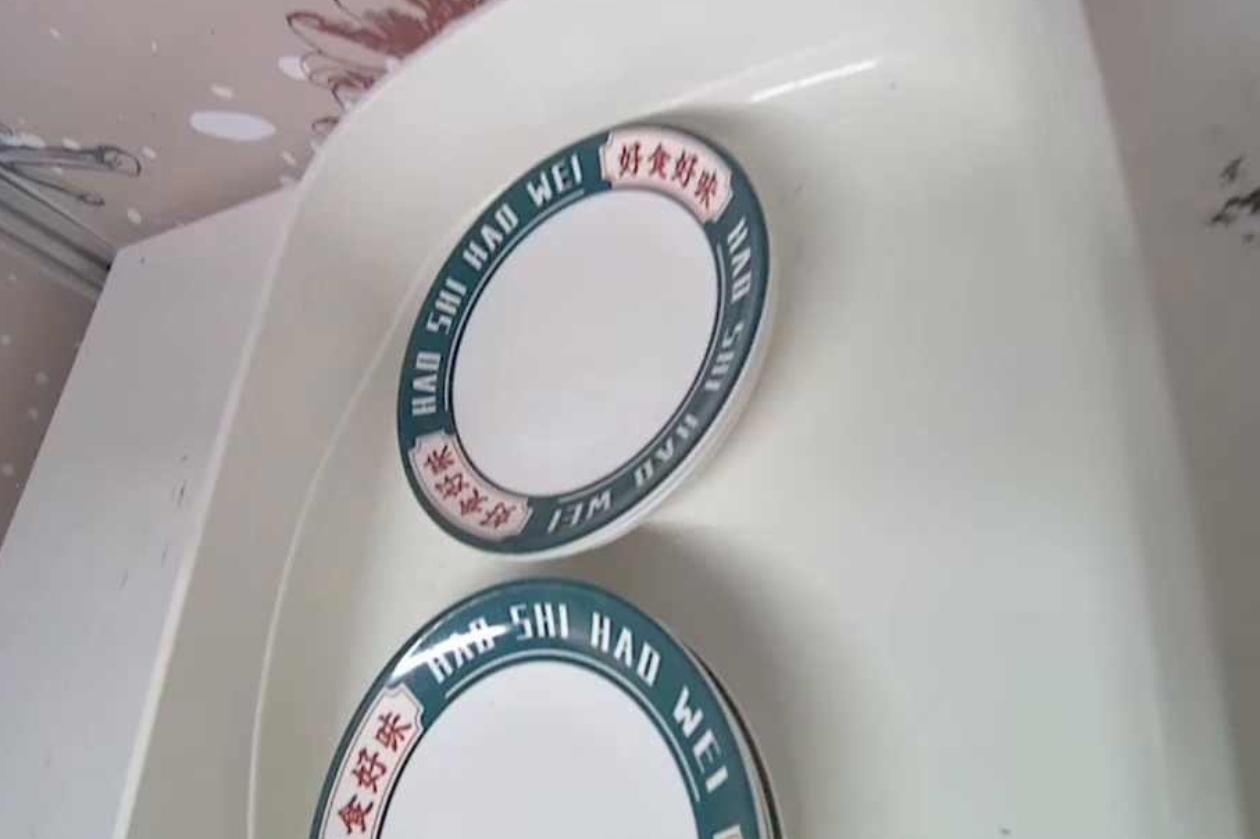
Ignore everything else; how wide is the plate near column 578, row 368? 17.6 cm or so.
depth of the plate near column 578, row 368 Its depth is about 38.5 cm.
